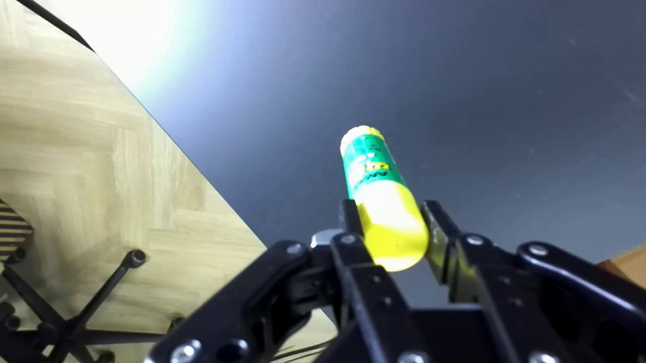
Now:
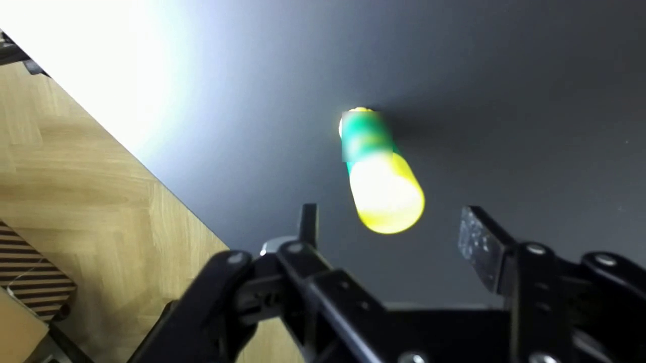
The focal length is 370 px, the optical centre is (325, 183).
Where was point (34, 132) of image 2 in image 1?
out of view
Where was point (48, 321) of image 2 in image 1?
[3, 262]
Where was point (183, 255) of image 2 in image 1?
[147, 204]
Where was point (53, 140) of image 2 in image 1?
[10, 75]
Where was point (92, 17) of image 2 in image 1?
out of view
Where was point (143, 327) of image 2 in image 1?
[102, 274]
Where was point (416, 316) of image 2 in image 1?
on the gripper
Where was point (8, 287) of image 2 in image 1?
out of view
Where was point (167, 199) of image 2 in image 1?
[132, 146]
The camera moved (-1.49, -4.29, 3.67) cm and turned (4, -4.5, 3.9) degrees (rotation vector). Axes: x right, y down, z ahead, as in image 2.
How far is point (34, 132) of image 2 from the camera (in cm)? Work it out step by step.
Match in image 1: out of view, so can't triangulate
Estimated depth ~ 99.0 cm
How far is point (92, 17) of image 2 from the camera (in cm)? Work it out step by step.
Match in image 1: out of view, so can't triangulate
Estimated depth ~ 22.9 cm
